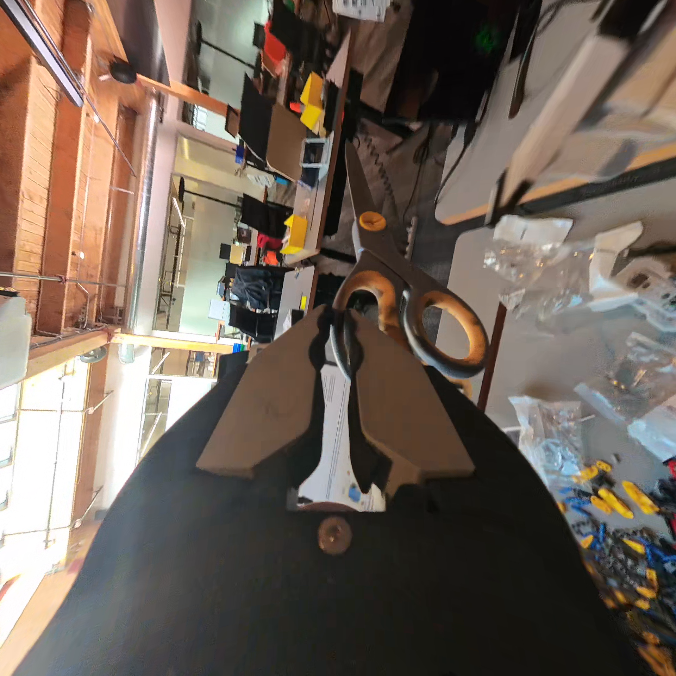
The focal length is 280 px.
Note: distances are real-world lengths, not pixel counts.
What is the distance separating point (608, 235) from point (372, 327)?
0.511 metres

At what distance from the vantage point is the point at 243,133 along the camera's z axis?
54.57 inches

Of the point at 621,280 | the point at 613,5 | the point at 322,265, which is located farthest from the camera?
the point at 322,265

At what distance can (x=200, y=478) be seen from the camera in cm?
6.3

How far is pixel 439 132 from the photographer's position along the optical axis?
185.8cm

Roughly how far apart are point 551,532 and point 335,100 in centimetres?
211.8

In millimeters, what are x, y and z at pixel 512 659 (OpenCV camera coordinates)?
(23, 43, 38)

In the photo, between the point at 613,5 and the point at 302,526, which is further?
the point at 613,5

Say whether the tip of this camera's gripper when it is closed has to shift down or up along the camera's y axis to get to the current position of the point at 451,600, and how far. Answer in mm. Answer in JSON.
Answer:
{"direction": "down", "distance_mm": 55}

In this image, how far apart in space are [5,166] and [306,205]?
3495mm

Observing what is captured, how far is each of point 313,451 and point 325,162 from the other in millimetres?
1929

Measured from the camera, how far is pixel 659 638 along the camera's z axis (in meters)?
0.339

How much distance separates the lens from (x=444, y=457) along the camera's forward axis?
6.7 cm

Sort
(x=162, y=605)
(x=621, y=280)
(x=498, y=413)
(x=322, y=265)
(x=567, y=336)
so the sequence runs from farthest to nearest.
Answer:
(x=322, y=265), (x=498, y=413), (x=567, y=336), (x=621, y=280), (x=162, y=605)

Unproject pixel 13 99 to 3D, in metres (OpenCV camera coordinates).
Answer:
(-3.333, -2.450, 2.917)

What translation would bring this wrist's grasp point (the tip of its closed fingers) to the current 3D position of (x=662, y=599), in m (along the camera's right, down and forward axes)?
(0.389, 0.329, 0.188)

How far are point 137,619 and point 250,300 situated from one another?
3332 mm

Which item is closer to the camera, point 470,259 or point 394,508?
point 394,508

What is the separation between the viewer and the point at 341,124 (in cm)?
166.6

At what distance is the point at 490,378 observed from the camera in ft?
1.936

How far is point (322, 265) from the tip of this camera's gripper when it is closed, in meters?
3.587

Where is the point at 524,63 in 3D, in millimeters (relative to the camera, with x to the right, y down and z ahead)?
(339, -499, 516)

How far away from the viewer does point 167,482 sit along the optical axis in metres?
0.062

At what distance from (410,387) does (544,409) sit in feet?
1.636

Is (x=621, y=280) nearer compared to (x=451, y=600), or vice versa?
(x=451, y=600)

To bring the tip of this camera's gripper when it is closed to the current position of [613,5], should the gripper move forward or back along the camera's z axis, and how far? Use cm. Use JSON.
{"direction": "back", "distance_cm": 4.4}

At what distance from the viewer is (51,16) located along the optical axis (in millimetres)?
3553
